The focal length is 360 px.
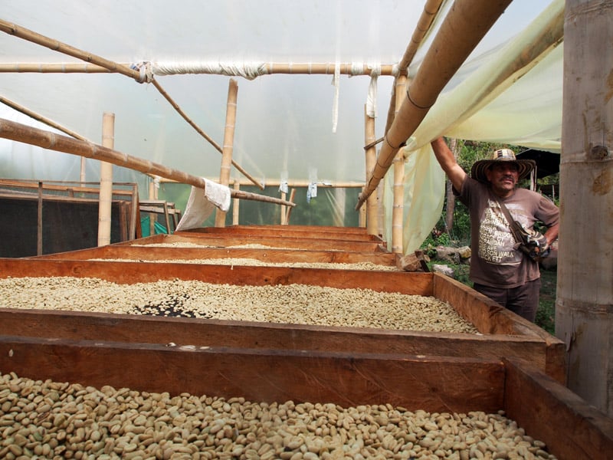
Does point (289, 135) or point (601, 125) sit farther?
point (289, 135)

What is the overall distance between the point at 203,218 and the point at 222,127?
3.93m

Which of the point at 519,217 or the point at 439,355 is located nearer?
the point at 439,355

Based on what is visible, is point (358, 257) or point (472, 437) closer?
point (472, 437)

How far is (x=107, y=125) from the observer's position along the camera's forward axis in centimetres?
358

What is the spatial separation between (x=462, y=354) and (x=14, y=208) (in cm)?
597

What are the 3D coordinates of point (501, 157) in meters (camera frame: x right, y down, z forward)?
(1.25, -0.47, 2.35)

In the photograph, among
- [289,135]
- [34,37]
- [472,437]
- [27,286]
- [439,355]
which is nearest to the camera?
[472,437]

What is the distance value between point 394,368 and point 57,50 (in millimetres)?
3800

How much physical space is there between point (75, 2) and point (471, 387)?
5333mm

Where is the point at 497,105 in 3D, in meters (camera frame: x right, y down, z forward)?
(1.44, -0.94, 2.75)

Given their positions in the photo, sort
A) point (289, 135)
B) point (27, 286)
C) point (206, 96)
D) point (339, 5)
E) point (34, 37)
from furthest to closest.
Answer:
point (289, 135) > point (206, 96) > point (339, 5) > point (34, 37) > point (27, 286)

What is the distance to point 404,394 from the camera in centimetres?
97

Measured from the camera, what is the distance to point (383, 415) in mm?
939

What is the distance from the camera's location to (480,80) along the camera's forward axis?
2.12 meters

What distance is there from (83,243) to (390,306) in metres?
4.92

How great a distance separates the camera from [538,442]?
0.82m

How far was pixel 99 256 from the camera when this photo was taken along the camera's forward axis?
302 cm

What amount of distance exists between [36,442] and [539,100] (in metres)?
3.16

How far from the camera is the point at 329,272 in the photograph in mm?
2299

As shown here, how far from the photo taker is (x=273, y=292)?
210 cm

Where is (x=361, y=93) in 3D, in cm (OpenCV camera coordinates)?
(106, -264, 704)

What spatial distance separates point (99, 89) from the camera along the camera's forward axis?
6434 millimetres
